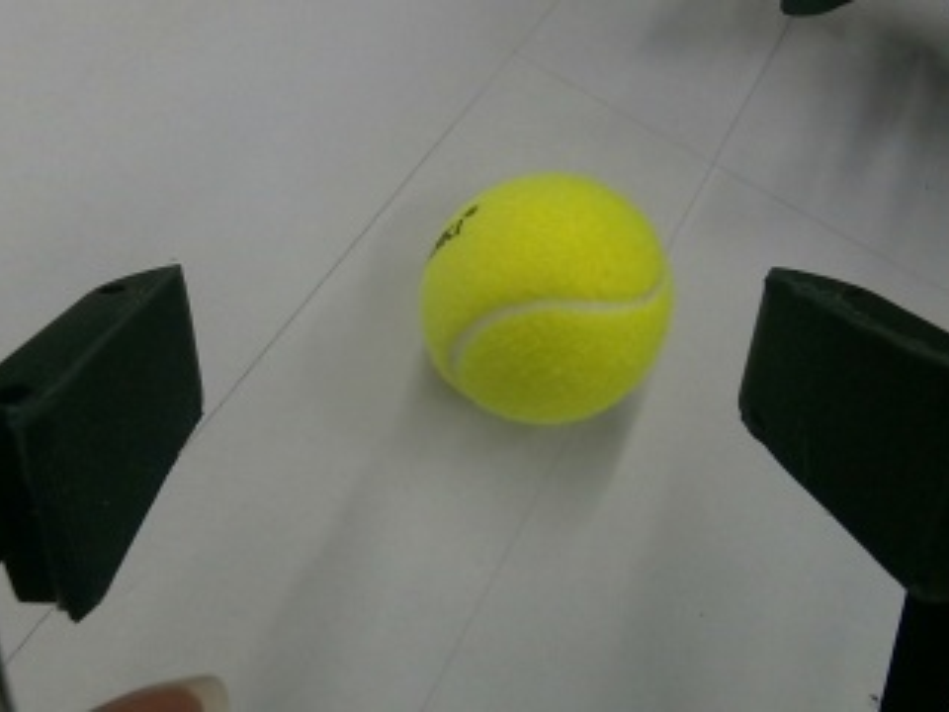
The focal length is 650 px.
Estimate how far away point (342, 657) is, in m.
0.163
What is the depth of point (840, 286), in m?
0.087
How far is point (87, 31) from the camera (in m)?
0.237
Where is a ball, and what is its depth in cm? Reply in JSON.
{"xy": [544, 298], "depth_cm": 14.7}
